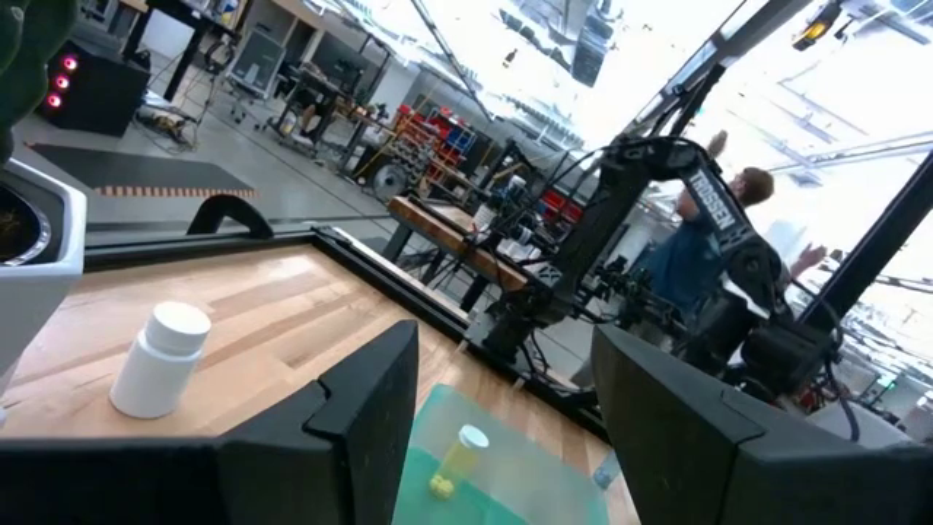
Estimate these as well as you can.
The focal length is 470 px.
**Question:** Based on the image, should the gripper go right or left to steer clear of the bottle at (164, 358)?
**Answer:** Right

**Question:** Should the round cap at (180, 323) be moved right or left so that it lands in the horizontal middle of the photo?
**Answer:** Right

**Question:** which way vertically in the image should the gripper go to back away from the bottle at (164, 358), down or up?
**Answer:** Up

